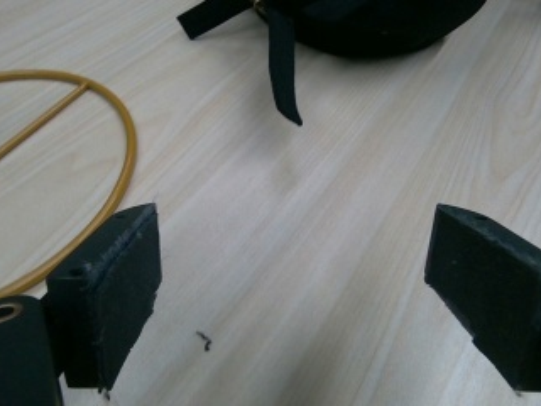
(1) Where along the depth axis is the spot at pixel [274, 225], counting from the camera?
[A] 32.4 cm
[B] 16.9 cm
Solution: B
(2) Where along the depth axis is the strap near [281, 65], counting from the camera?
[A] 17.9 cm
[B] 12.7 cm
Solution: A
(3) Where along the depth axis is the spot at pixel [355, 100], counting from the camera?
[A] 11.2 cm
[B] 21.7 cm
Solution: B
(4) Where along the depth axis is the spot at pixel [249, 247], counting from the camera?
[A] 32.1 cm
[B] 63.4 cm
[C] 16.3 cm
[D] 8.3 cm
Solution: C
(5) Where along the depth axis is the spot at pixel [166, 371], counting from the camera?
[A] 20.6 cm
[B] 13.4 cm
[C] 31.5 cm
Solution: B
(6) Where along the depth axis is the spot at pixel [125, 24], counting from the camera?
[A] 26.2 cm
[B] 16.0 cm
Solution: A
